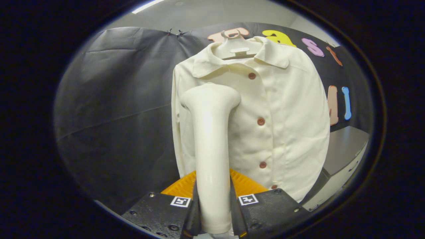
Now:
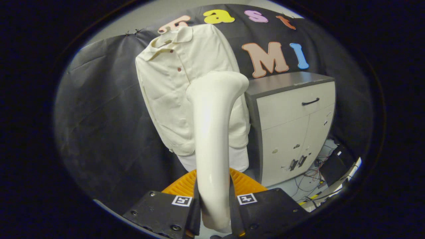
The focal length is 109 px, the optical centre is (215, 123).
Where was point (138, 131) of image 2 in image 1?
[154, 174]
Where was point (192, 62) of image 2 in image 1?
[288, 113]
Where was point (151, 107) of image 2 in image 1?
[184, 161]
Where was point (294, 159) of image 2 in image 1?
out of view
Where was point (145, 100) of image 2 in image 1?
[177, 146]
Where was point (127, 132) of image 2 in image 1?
[138, 172]
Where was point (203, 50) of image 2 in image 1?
[306, 96]
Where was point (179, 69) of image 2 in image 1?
[263, 118]
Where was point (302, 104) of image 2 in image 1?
out of view
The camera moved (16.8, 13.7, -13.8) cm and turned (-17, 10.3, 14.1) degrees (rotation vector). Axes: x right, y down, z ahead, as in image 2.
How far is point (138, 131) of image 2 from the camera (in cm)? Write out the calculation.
Same point in image 1: (154, 174)
Lens distortion: too large to triangulate
Estimated depth ≈ 48.7 cm
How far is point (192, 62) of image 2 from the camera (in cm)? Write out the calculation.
Same point in image 1: (288, 113)
Lens distortion: too large to triangulate
Estimated depth ≈ 31.1 cm
